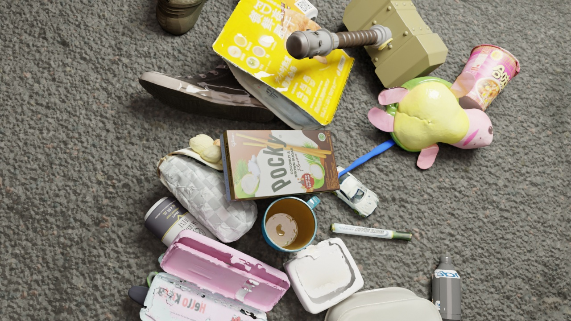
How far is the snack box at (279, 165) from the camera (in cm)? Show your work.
Edge pixels: (223, 166), (334, 155)
Physical span ≈ 17.5 cm
Span in the image = √((334 - 223)² + (166 - 155)²) = 112 px
Focal length ≈ 410 px
Distance = focal length · physical span / span in the image = 410 · 17.5 / 112 = 64.1 cm
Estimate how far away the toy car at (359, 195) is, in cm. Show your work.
Edge pixels: (339, 178), (376, 208)
Physical span ≈ 8.5 cm
Span in the image = √((376 - 339)² + (208 - 178)²) = 48 px
Distance = focal length · physical span / span in the image = 410 · 8.5 / 48 = 72.6 cm
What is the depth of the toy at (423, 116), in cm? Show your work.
Edge pixels: (368, 113), (492, 139)
Physical span ≈ 23.0 cm
Span in the image = √((492 - 368)² + (139 - 113)²) = 127 px
Distance = focal length · physical span / span in the image = 410 · 23.0 / 127 = 74.3 cm
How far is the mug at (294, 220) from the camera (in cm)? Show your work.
Edge pixels: (261, 225), (317, 225)
Physical span ≈ 9.2 cm
Span in the image = 317 - 261 = 56 px
Distance = focal length · physical span / span in the image = 410 · 9.2 / 56 = 67.4 cm
